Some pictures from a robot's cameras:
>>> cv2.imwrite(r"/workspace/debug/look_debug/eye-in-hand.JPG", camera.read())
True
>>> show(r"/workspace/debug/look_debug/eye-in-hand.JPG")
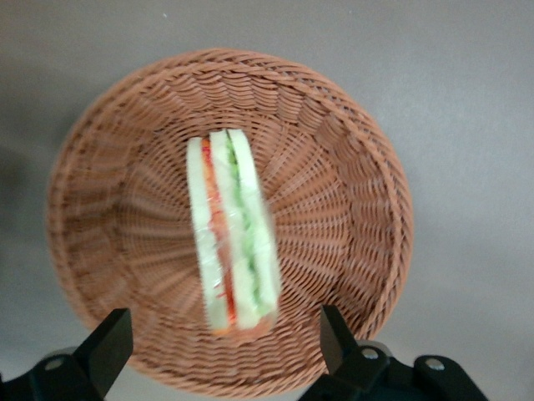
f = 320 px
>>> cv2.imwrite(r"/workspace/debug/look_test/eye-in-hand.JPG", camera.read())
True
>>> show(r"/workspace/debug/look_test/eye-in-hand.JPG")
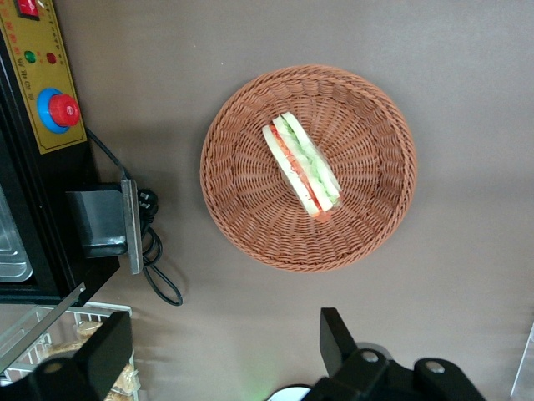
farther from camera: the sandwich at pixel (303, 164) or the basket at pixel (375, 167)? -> basket
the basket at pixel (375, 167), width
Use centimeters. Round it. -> 29
